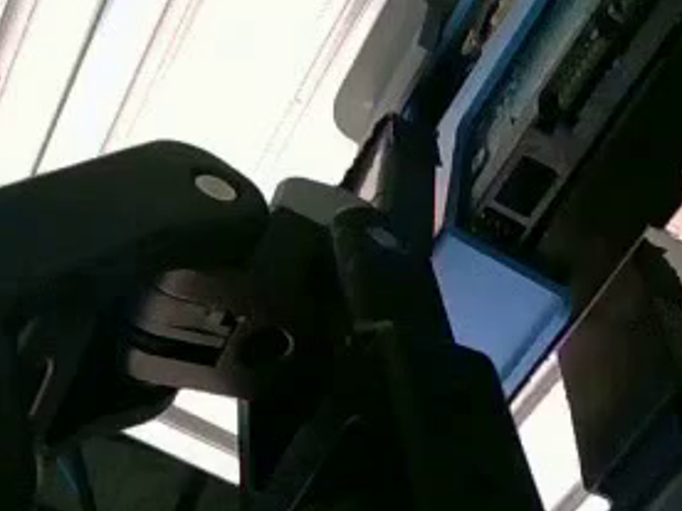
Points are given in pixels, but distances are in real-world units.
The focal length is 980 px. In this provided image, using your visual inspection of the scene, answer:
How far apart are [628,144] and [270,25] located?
17.9 centimetres

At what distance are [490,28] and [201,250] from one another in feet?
0.323

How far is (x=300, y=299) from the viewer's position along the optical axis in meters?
0.114

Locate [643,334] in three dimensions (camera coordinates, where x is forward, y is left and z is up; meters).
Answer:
(0.136, -0.043, -0.011)

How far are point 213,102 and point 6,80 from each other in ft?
0.207

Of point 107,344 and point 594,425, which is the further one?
point 594,425

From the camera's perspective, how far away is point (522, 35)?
150mm

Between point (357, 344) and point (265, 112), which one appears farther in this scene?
point (265, 112)

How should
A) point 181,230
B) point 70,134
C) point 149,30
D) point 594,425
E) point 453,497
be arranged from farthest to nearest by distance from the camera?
point 70,134
point 149,30
point 594,425
point 181,230
point 453,497

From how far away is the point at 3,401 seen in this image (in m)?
0.076

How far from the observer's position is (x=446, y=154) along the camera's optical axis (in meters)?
0.153

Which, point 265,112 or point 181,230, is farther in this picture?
point 265,112

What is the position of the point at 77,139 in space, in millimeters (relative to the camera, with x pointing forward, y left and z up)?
(314, 80, 36)

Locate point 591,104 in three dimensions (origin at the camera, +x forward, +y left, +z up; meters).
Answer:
(0.124, -0.032, 0.019)

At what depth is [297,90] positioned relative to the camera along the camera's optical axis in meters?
0.295

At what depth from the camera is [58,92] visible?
1.010 feet

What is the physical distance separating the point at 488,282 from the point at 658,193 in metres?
0.026

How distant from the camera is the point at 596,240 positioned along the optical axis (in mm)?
132

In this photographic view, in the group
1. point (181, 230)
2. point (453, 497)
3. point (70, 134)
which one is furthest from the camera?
point (70, 134)

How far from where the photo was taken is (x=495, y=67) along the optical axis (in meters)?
0.152

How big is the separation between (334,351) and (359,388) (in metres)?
0.013

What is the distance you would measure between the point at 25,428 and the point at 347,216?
0.056 m

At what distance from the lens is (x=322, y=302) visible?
114 mm
